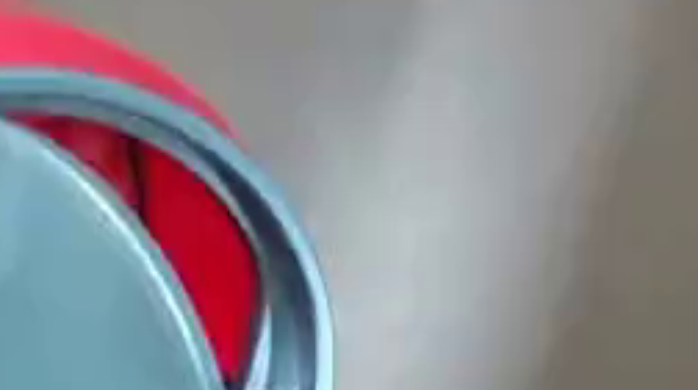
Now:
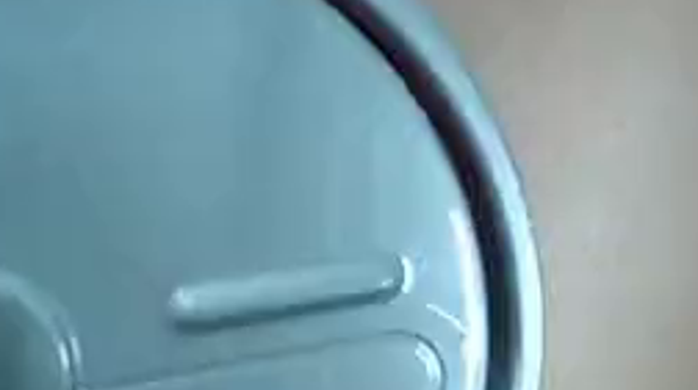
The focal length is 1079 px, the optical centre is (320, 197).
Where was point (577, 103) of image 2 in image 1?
[388, 202]
